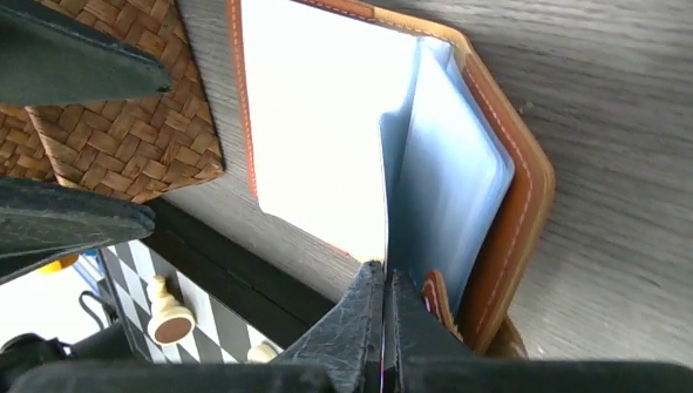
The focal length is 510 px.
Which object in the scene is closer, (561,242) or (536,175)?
(536,175)

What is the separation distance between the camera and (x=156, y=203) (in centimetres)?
36.6

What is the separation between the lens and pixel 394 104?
15.9cm

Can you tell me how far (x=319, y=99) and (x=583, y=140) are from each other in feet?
0.293

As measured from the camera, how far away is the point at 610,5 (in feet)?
0.367

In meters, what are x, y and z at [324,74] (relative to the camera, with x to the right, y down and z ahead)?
(-0.007, -0.041, 0.173)

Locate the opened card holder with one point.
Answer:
(523, 204)

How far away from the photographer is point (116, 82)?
0.183m

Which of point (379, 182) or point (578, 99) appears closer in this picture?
point (578, 99)

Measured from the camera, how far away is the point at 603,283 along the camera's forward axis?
5.38 inches

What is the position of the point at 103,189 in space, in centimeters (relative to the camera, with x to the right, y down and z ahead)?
(-11.1, -0.3, 24.3)

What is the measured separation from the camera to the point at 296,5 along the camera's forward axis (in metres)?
0.170

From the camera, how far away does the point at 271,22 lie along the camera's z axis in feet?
0.587

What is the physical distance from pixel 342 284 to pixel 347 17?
0.125 meters

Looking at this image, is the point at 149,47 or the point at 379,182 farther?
the point at 149,47

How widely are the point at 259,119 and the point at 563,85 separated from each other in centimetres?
11.6

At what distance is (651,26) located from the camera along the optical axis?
107mm

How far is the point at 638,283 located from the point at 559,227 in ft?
0.084
